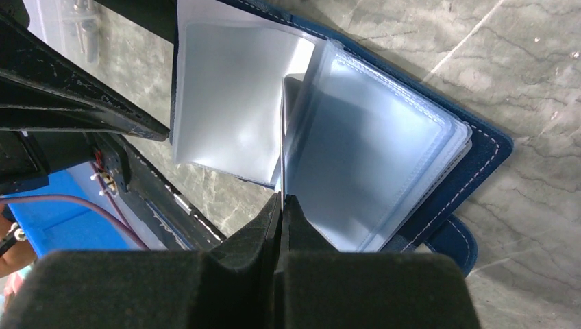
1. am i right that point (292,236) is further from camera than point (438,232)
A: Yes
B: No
B
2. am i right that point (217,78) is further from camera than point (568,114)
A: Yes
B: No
A
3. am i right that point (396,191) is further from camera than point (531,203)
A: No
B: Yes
B
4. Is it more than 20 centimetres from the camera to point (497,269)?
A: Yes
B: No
B
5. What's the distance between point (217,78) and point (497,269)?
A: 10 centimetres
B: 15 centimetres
B
